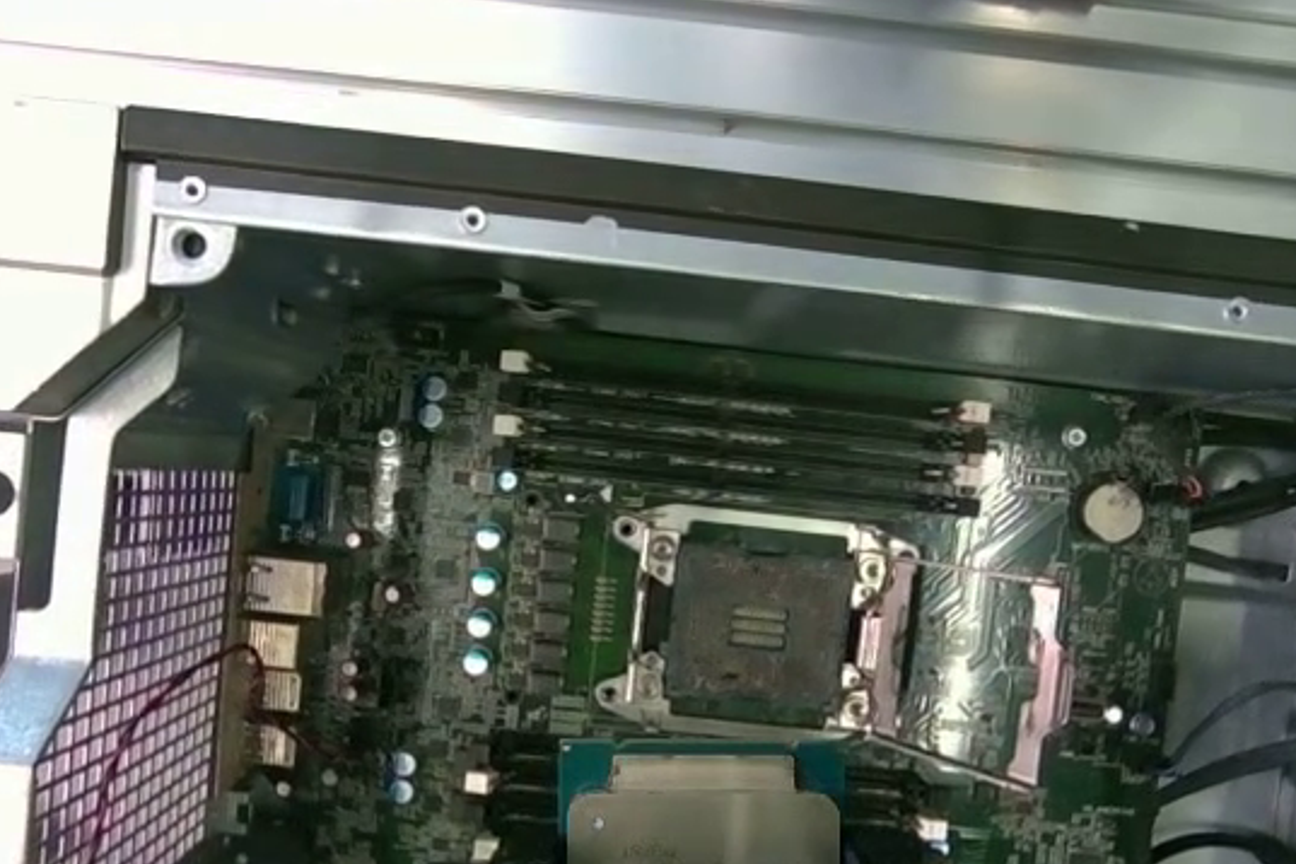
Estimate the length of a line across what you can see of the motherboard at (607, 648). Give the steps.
Physical span: about 30.2 cm
Edges: (246, 628), (1169, 680)
Span in pixels = sqrt((1169 - 246)^2 + (680 - 628)^2) = 924 px
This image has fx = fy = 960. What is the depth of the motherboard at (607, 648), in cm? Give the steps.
Depth = focal length * physical span / span in pixels = 960 * 30.2 / 924 = 31.4 cm
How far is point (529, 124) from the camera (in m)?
0.34
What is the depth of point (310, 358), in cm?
26.0
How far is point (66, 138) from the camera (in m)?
0.17
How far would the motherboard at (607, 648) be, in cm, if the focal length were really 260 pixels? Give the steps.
Depth = focal length * physical span / span in pixels = 260 * 30.2 / 924 = 8.5 cm
